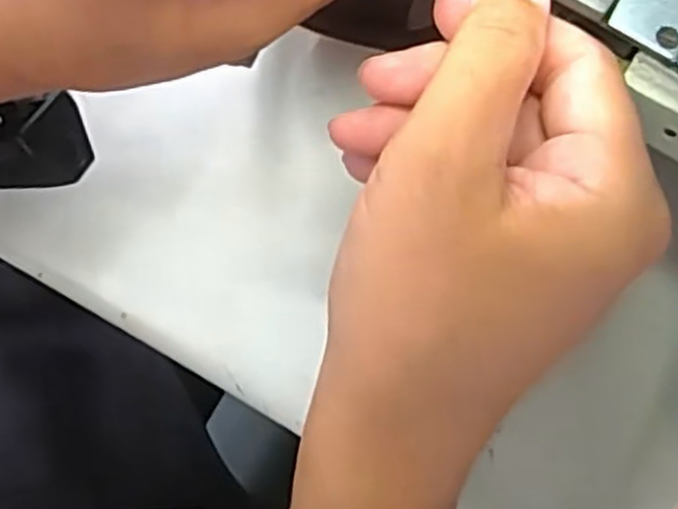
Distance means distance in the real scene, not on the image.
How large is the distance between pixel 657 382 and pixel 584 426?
3.4cm

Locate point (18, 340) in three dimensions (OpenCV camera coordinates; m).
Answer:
(-0.182, 0.049, 0.447)

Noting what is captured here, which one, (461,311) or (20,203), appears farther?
(20,203)

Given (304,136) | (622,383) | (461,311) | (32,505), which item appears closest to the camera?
(461,311)

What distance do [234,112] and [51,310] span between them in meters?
0.191

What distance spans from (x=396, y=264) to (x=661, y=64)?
93mm

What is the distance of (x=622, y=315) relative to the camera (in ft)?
0.986

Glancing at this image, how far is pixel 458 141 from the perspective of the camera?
0.172 m

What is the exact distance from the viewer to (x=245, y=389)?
31.2 cm

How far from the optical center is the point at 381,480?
0.178 metres

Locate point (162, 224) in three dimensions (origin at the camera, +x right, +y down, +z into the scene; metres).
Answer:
(-0.076, -0.013, 0.335)

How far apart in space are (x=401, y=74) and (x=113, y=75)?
8.2cm

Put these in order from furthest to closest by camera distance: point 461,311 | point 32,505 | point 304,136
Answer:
1. point 32,505
2. point 304,136
3. point 461,311

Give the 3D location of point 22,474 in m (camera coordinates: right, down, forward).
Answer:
(-0.172, 0.120, 0.425)

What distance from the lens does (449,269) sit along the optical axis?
0.549 feet

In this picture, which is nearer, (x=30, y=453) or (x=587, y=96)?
(x=587, y=96)

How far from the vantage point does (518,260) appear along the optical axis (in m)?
0.166

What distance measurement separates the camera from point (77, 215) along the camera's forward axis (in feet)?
1.106

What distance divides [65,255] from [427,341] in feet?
0.703

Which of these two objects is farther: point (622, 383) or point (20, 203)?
point (20, 203)

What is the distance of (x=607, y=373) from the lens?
0.298 metres

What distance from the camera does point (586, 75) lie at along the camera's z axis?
186 mm

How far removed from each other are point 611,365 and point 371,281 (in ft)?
0.539
